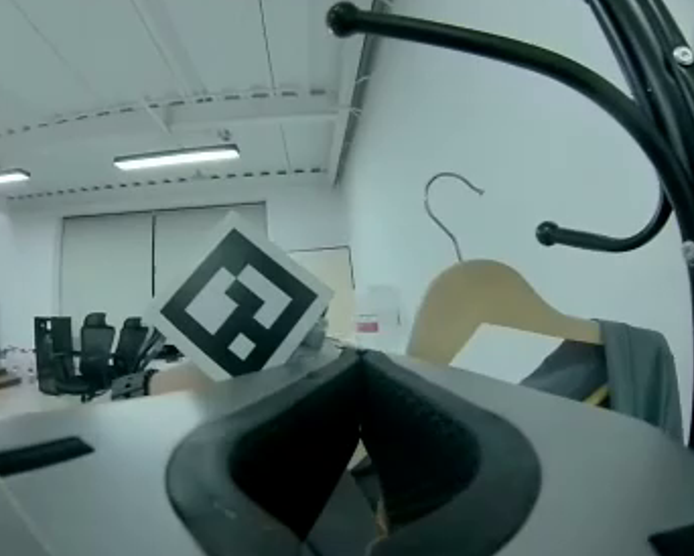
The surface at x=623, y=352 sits 0.214 metres from the camera.
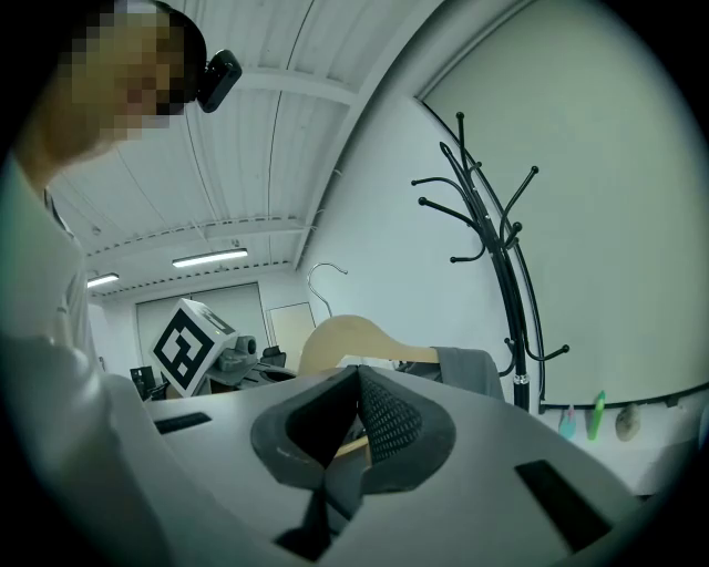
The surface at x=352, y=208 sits 1.491 metres from the camera.
